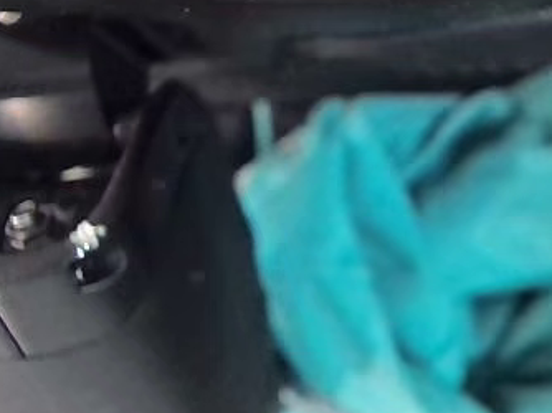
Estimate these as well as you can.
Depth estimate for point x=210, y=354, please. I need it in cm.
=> 7 centimeters.
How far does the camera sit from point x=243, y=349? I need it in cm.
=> 8 centimeters.
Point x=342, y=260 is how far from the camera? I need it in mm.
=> 89 millimeters.
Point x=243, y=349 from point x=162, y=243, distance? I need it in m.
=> 0.03 meters.
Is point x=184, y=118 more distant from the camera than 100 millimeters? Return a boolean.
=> False
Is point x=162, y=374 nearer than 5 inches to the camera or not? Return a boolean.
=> True
